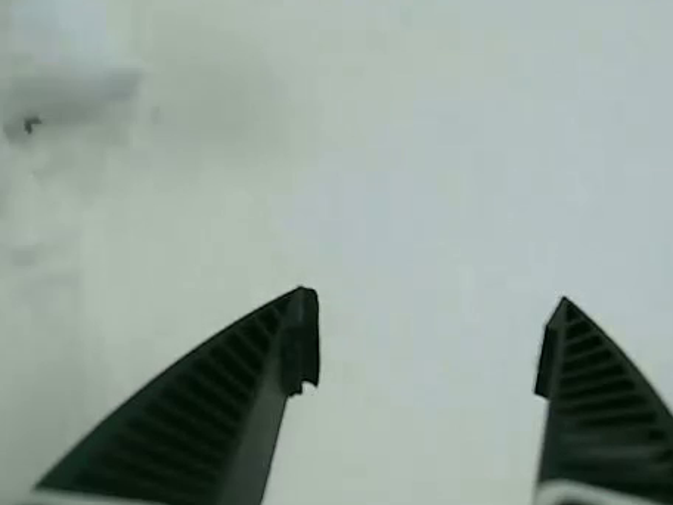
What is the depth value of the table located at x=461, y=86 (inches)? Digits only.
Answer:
7.7
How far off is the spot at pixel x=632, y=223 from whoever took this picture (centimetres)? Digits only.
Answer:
21.5
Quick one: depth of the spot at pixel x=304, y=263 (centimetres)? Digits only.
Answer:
20.1
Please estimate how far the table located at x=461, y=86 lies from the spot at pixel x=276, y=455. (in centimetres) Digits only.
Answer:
12.8
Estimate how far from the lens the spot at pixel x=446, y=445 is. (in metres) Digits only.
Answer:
0.224
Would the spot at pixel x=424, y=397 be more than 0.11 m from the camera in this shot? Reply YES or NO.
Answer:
YES
